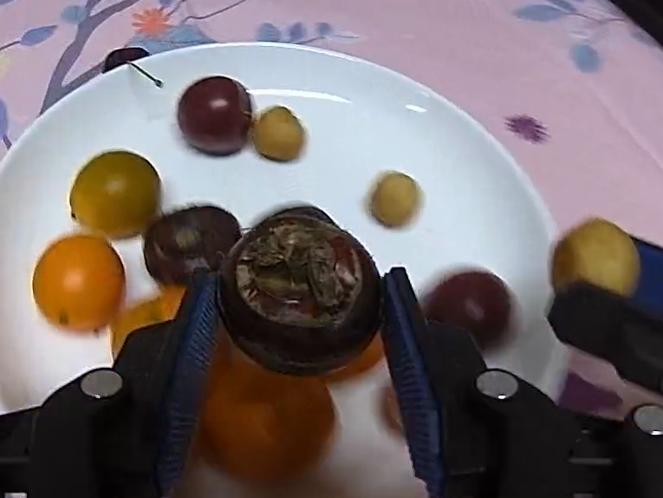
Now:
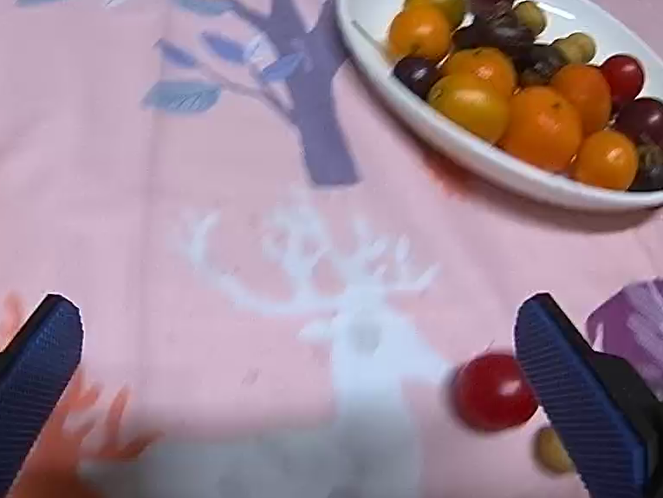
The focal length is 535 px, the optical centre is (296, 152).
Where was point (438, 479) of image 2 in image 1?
out of view
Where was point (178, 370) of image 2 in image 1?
out of view
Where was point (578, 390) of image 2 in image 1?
on the gripper
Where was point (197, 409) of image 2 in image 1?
out of view
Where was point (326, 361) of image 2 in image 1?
out of view
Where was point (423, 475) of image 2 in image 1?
out of view
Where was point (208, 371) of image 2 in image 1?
out of view
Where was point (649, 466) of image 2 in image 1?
on the gripper
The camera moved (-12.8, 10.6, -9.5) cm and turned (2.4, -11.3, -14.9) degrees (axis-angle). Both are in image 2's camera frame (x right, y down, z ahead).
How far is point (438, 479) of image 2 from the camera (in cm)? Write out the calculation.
Match in image 1: out of view, so can't triangulate
Estimated depth ~ 15.6 cm
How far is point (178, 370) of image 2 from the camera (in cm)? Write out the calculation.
Match in image 1: out of view, so can't triangulate
Estimated depth ~ 17.1 cm
